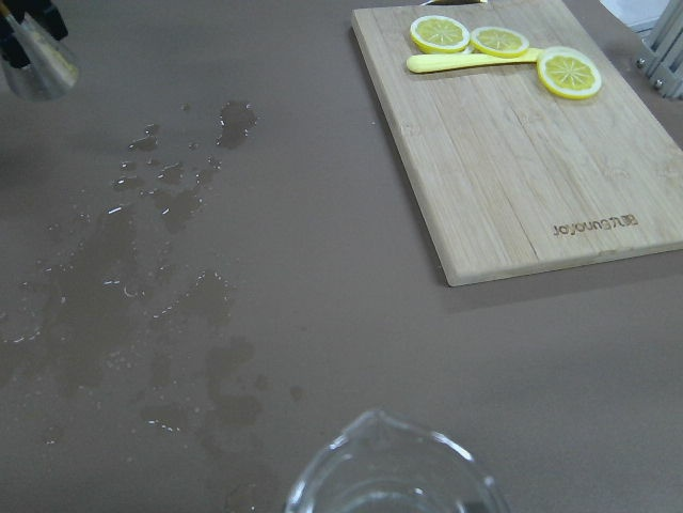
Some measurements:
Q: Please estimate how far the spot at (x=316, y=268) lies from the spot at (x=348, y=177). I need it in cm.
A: 9.2 cm.
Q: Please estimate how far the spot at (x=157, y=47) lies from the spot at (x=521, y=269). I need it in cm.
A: 40.3 cm.
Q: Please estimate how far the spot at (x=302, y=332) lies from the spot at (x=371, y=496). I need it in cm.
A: 10.8 cm.
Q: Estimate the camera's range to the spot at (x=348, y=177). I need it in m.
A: 0.408 m.
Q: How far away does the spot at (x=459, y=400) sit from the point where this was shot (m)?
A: 0.310 m.
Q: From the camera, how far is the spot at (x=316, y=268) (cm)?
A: 35.7 cm.
